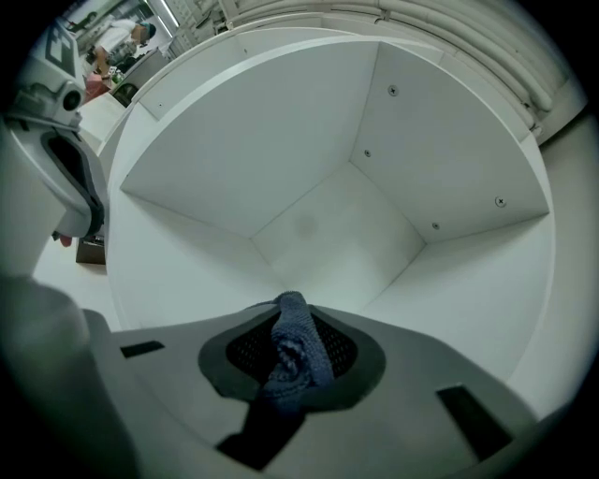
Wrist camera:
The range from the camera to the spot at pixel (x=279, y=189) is 8.6 inches.
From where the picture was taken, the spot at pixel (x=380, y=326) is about 2.5 inches away.
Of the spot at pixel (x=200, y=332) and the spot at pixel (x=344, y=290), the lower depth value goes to the spot at pixel (x=200, y=332).
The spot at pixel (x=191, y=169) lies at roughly 3.8 inches from the camera.
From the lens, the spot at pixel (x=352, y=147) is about 9.9 inches away.
